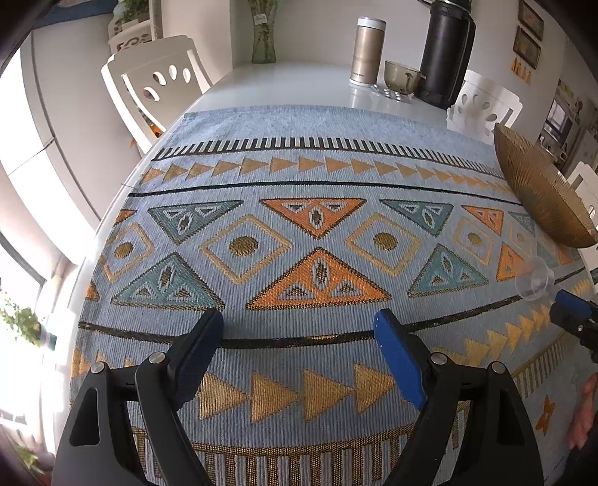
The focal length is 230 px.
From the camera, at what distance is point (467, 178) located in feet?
0.73

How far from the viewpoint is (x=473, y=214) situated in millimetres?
183

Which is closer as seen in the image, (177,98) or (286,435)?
(286,435)

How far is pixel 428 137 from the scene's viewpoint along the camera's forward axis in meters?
0.28

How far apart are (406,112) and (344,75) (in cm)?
30.7

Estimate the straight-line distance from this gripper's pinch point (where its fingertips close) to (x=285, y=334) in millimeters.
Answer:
18

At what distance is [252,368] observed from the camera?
0.342 feet

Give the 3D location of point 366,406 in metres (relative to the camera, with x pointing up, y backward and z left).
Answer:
(-0.080, -0.093, -0.036)

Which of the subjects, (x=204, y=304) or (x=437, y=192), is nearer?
(x=204, y=304)

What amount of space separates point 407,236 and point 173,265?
6.64 inches

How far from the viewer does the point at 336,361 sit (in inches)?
4.26

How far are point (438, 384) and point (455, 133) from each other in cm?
45.2

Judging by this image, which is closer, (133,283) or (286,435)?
(286,435)

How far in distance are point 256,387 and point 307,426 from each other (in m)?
0.03

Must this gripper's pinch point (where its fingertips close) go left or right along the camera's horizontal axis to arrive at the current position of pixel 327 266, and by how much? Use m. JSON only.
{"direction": "right", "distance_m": 0.019}

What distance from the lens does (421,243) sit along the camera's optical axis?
0.16m

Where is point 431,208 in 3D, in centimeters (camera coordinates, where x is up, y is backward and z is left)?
(3.7, -18.1, -12.2)

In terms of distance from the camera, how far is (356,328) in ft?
0.39

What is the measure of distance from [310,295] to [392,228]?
3.33 inches

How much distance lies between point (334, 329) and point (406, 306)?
0.160ft

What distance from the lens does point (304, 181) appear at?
190mm

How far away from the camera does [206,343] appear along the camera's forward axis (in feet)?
0.29

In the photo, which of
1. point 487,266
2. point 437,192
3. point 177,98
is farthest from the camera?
point 177,98

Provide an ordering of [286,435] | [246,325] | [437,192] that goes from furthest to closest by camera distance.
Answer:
[437,192] → [246,325] → [286,435]

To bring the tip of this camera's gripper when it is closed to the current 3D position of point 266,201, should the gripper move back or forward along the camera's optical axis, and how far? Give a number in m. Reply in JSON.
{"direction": "forward", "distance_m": 0.043}

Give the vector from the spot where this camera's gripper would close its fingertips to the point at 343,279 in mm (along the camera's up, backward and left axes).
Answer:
(17, -7, -29)

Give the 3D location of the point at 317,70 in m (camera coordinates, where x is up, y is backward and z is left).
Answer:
(0.538, -0.535, -0.063)
